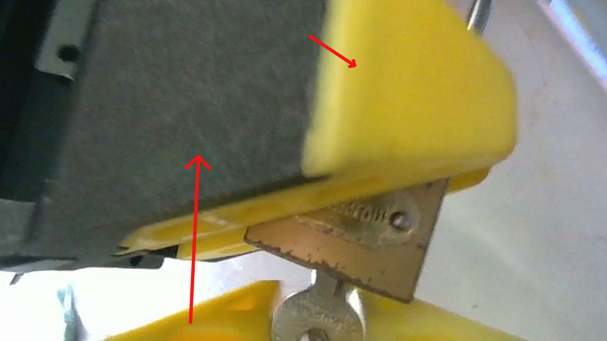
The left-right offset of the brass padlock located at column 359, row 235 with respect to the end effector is 6 mm right.
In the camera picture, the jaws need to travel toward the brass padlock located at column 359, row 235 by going up.
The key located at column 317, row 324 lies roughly 19 mm from the fingertips.
